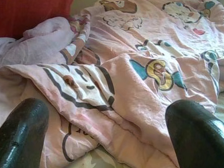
distance from camera to the point at (x=96, y=19): 0.749 metres
the point at (x=93, y=43) camera distance: 0.580 metres
camera-to-point at (x=103, y=80) distance: 0.399 metres
camera-to-point at (x=102, y=0) distance: 0.964 metres
the point at (x=133, y=118) distance to camera: 0.332 metres
the point at (x=172, y=26) camera distance: 0.857 metres
the point at (x=168, y=18) camera distance: 0.945 metres
